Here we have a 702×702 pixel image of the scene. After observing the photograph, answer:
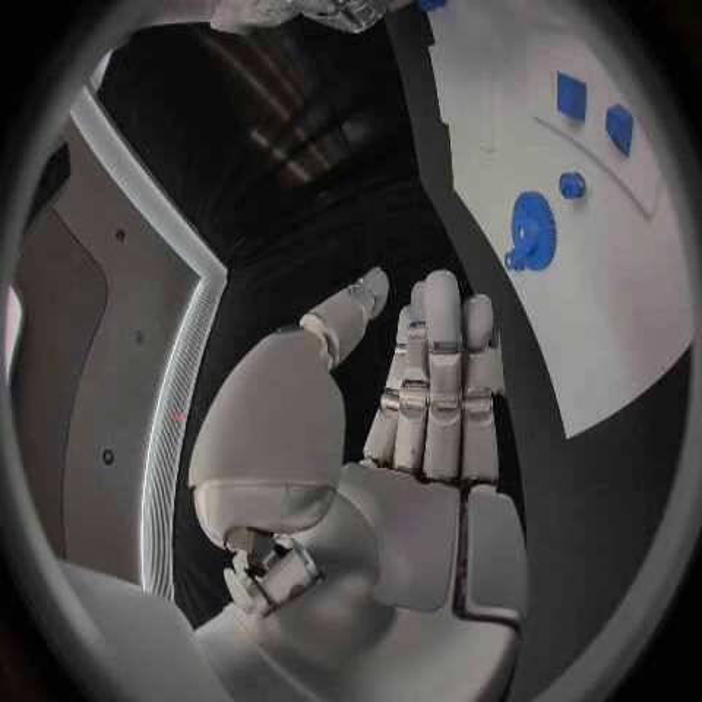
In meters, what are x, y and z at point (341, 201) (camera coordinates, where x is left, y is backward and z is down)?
(0.078, -1.087, -0.734)

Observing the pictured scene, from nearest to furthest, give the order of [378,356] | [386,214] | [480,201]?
[480,201] < [378,356] < [386,214]

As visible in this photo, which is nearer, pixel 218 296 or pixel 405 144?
pixel 405 144

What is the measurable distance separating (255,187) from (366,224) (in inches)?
29.91

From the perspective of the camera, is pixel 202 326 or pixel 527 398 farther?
pixel 202 326

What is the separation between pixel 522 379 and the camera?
8.70 inches

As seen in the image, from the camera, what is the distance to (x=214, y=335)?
3.989ft

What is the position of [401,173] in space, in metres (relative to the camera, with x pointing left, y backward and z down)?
(-0.266, -0.934, -0.802)

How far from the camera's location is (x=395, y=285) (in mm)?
768

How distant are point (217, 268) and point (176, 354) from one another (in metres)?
0.63

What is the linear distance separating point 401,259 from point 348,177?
2.083 ft

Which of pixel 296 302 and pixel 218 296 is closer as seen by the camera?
pixel 296 302

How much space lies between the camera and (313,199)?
113.3cm

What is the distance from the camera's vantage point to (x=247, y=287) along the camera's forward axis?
1.21 m

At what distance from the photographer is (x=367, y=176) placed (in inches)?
39.58

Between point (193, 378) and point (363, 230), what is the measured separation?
1371 millimetres

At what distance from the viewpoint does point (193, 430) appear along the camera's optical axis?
39.72 inches

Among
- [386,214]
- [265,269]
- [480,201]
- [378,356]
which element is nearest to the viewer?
[480,201]

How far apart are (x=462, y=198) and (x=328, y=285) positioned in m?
0.70

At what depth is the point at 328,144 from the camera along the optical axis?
0.88m

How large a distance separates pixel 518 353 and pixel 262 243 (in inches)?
61.99

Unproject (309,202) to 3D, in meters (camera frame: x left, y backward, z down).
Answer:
(0.294, -1.143, -0.775)

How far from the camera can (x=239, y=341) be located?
105.7 centimetres
